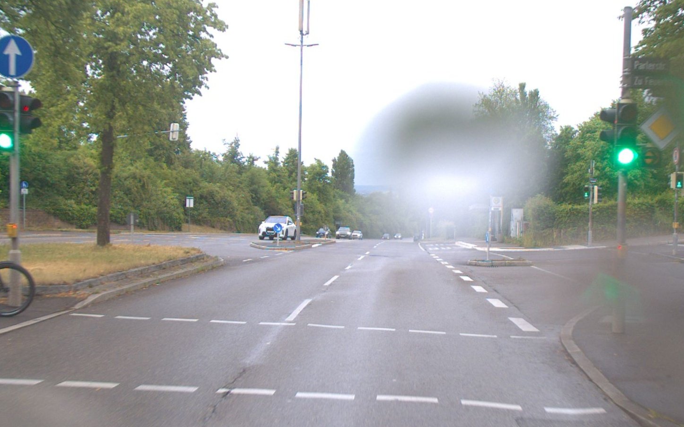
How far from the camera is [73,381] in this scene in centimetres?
732

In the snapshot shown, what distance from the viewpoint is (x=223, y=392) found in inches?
271

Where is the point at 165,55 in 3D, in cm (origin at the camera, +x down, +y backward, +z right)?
(-389, -1985, -453)

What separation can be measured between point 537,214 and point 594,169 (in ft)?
18.1

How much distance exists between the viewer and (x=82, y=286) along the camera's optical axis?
13.2m

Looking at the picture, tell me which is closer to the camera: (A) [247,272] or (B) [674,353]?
(B) [674,353]

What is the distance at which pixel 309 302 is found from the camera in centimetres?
1414

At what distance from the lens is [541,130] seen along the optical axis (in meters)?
58.1

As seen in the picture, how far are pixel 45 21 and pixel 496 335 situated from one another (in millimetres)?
8774

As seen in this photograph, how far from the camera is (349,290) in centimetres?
1670

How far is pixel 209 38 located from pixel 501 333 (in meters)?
13.0

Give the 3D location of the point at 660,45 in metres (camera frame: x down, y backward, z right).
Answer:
(-3.02, -14.20, 6.00)

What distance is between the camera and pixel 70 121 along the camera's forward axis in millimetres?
18664

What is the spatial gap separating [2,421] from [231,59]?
1519cm

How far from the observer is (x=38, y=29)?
14.3m

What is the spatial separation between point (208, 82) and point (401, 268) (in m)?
8.77

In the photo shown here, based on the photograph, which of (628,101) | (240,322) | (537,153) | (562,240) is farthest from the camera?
(537,153)

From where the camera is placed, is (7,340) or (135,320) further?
(135,320)

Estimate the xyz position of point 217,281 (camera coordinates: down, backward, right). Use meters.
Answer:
(1.48, -17.57, -2.84)

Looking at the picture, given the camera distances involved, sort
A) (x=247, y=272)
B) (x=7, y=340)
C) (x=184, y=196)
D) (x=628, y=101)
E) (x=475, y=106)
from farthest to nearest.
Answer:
(x=184, y=196)
(x=475, y=106)
(x=247, y=272)
(x=628, y=101)
(x=7, y=340)

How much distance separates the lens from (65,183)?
51.9 metres

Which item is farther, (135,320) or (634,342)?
(135,320)

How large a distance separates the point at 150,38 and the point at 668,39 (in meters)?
12.2
